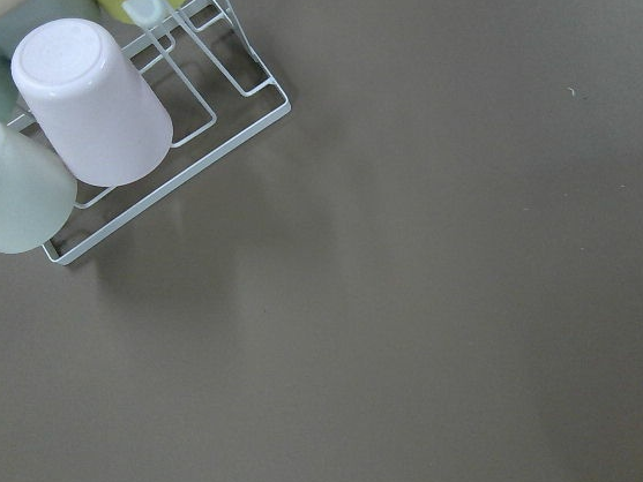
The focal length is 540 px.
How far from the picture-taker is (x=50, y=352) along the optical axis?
0.427 meters

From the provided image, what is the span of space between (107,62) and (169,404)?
0.246 metres

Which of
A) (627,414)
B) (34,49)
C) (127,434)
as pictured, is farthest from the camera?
(127,434)

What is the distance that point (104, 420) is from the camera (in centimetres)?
41.1

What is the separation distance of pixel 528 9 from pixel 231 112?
26.1cm

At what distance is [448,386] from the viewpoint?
0.385 meters

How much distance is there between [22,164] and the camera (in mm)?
321

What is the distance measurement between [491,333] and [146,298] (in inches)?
10.42

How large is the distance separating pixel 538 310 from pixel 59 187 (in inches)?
13.32

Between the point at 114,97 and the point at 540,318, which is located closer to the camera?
the point at 114,97

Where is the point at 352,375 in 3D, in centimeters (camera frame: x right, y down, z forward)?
(2.3, 9.9, 39.5)

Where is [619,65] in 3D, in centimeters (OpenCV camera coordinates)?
(23.8, -14.1, 41.8)

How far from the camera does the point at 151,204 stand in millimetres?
442

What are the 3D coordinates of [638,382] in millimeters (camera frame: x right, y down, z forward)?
(222, 99, 369)

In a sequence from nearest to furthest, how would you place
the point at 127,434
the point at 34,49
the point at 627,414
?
the point at 34,49
the point at 627,414
the point at 127,434

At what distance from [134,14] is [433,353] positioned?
29.3cm

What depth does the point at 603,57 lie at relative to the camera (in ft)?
1.380

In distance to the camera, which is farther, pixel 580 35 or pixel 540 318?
pixel 580 35

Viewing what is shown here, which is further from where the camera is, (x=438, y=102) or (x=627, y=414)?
(x=438, y=102)

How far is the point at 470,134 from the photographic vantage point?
42.1 centimetres

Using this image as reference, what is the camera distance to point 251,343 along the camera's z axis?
0.409 m

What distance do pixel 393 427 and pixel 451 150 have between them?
0.214m

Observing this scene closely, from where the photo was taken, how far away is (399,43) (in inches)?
17.52
